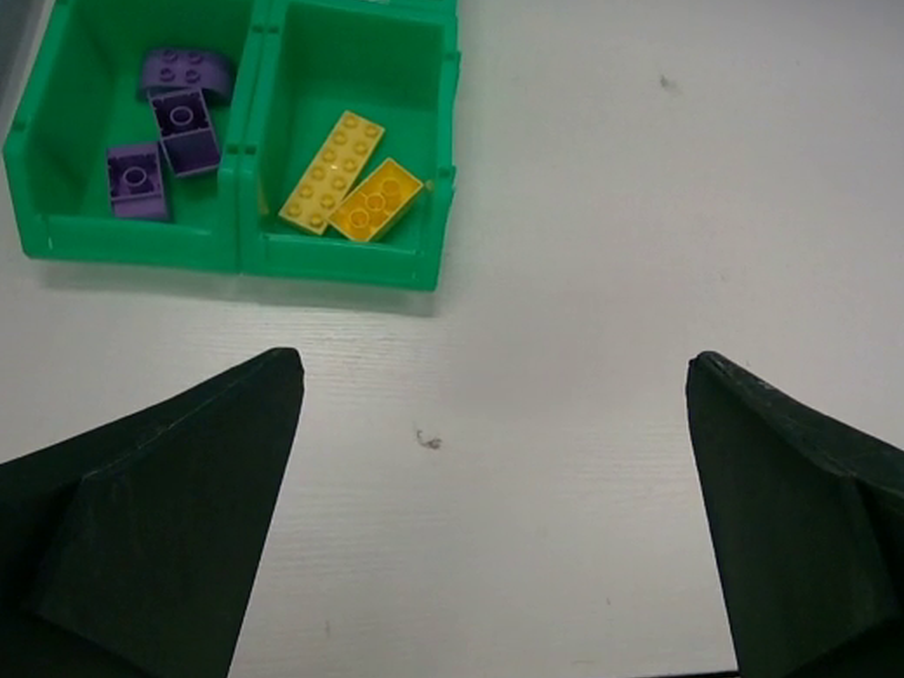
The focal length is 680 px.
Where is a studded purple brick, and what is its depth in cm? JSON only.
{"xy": [186, 136], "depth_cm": 42.0}
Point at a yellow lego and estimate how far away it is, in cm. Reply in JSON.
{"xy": [341, 159], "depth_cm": 46.5}
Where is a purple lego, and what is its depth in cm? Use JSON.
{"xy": [136, 193], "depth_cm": 41.4}
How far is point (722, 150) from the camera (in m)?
0.555
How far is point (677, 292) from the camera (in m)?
0.498
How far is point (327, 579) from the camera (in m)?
0.385
